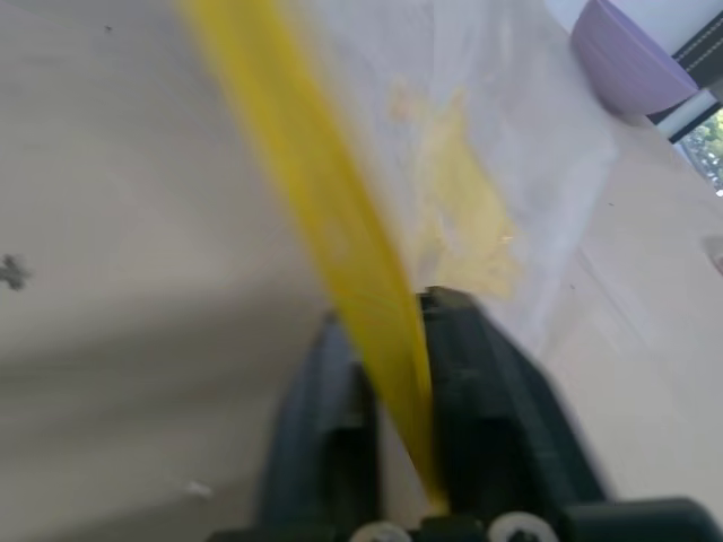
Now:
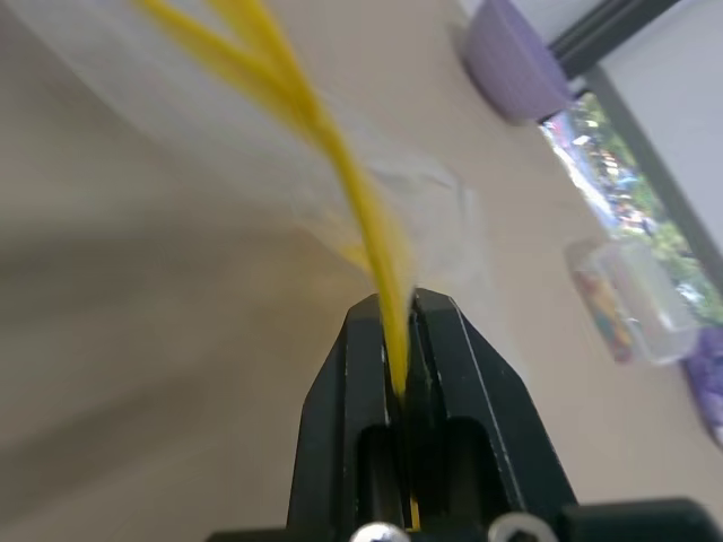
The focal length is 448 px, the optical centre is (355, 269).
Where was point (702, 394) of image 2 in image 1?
out of view
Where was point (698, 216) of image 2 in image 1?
out of view
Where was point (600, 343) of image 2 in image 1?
out of view
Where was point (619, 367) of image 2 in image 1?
out of view
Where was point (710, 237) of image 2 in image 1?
out of view
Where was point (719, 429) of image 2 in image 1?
out of view
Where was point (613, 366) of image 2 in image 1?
out of view
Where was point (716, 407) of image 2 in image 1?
out of view
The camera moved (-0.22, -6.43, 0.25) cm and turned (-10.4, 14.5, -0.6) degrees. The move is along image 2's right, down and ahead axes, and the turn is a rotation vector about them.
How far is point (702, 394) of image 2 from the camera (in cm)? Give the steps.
In image 1: out of view, so can't triangulate
Depth by eye: about 41.9 cm
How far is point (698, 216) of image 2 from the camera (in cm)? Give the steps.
In image 1: out of view, so can't triangulate
Depth by eye: about 63.6 cm
